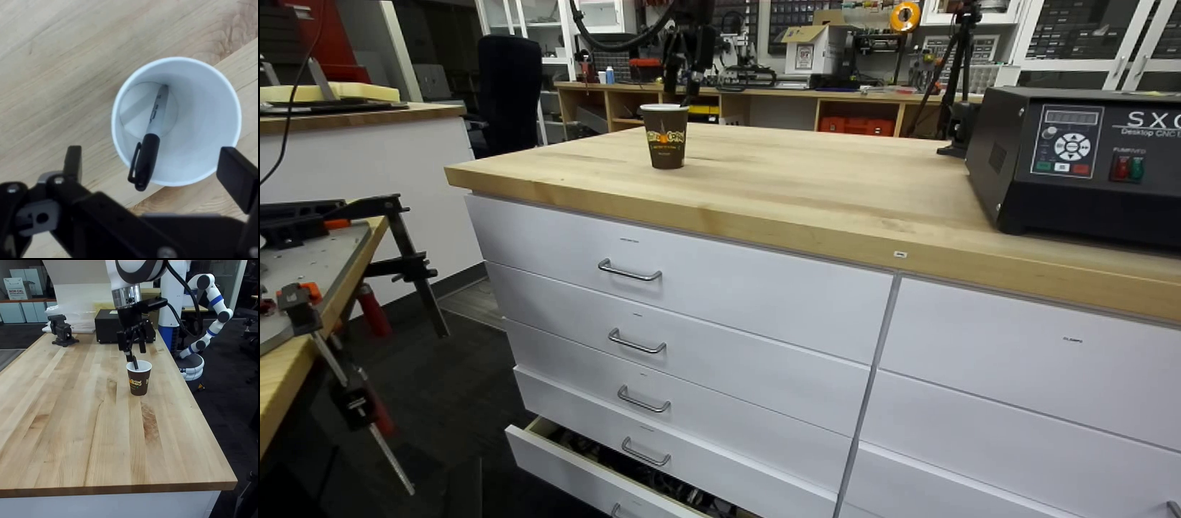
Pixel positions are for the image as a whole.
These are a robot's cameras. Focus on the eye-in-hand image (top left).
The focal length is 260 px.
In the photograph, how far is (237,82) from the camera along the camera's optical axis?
0.975 feet

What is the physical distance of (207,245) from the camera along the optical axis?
85 mm

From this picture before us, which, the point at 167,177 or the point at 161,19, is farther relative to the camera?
the point at 161,19

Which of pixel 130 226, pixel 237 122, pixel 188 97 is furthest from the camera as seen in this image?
pixel 188 97

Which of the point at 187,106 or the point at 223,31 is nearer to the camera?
the point at 187,106

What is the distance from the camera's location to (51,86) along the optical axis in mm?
274

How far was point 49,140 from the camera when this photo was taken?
282mm

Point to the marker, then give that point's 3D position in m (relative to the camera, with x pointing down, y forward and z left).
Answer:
(148, 157), at (0.020, 0.184, -0.013)

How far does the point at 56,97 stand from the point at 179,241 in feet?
0.73

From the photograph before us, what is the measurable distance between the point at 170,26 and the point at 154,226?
0.24 m

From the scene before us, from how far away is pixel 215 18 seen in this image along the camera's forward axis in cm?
28.4

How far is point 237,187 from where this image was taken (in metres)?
0.15

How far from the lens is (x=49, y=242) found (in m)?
0.30

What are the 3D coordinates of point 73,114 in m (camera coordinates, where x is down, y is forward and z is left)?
(-0.015, 0.281, 0.060)

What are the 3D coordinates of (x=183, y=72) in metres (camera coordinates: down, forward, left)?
(-0.045, 0.214, -0.043)

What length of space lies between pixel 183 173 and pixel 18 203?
133 millimetres

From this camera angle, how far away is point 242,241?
78 mm

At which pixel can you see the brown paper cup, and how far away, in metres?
(204,121), 0.232 metres

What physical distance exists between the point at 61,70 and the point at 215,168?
0.18 metres
